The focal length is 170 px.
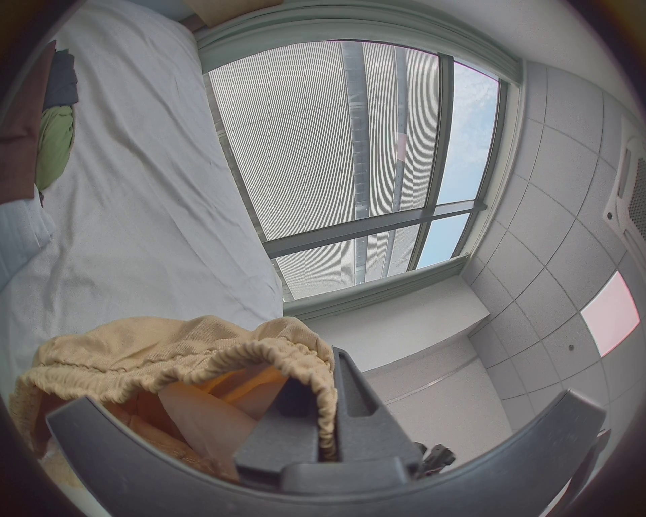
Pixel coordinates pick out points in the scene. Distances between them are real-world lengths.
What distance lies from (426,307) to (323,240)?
1723mm

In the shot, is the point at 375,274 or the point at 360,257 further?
the point at 375,274

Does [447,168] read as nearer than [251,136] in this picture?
No

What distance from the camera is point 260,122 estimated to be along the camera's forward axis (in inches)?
34.18

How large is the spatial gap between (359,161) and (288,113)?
604 mm

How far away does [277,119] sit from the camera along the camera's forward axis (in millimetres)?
881

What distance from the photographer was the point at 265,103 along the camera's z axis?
0.793m

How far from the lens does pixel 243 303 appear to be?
2.413 feet

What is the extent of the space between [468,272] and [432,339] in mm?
1246

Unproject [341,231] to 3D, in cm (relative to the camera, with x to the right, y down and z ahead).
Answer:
(15.8, -24.4, 151.6)

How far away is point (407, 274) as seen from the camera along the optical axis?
2011 mm

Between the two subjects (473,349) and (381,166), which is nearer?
(381,166)

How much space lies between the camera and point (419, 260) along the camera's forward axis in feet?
6.996

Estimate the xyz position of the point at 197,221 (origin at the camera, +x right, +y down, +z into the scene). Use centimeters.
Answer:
(-42.2, -12.4, 50.5)

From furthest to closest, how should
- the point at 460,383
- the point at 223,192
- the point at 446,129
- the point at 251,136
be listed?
the point at 460,383, the point at 446,129, the point at 251,136, the point at 223,192

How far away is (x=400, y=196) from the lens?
1497 mm

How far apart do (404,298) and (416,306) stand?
0.190m

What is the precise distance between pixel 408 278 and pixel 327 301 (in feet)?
3.367

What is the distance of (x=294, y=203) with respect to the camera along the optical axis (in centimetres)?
132.5

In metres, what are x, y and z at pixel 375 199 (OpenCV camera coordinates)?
(0.470, -0.530, 1.467)

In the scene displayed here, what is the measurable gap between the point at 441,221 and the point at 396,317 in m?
1.297

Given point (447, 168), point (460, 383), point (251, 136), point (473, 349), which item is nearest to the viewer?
point (251, 136)

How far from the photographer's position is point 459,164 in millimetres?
1336
